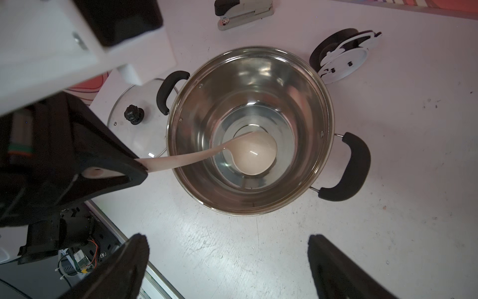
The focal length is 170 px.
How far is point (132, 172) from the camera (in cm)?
14.4
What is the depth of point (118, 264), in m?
0.072
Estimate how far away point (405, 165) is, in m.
0.289
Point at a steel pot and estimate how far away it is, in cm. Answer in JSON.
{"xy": [256, 88], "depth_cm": 34.9}
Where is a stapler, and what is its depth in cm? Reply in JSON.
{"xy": [236, 13], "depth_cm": 43.6}
